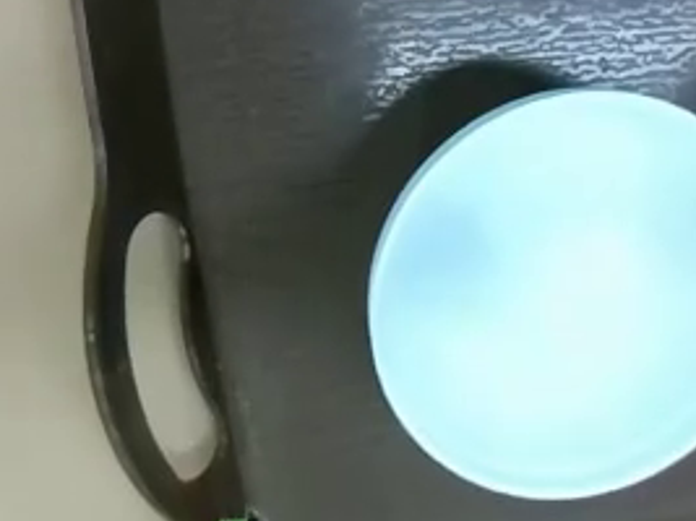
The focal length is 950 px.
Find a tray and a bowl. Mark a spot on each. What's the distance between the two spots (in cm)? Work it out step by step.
Tray: at (241, 66), depth ≈ 26.2 cm
Bowl: at (577, 295), depth ≈ 27.9 cm
Gap across the image ≈ 11.8 cm
Depth gap = 27.9 - 26.2 = 1.7 cm
Distance = sqrt(gap across the image^2 + depth gap^2) = sqrt(11.8^2 + 1.7^2) = 11.9 cm
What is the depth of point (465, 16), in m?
0.278
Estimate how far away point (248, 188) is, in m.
0.272
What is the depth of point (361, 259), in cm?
28.8
